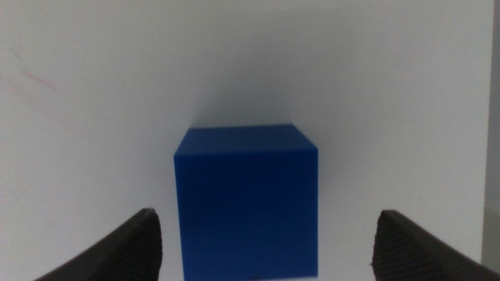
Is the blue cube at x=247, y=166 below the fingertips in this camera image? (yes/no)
No.
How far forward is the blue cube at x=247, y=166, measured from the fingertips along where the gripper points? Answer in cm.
About 1.7cm along the axis.
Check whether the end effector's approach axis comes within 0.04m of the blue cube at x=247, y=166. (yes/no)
yes
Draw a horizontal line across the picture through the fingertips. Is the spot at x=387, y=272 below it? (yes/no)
Yes.
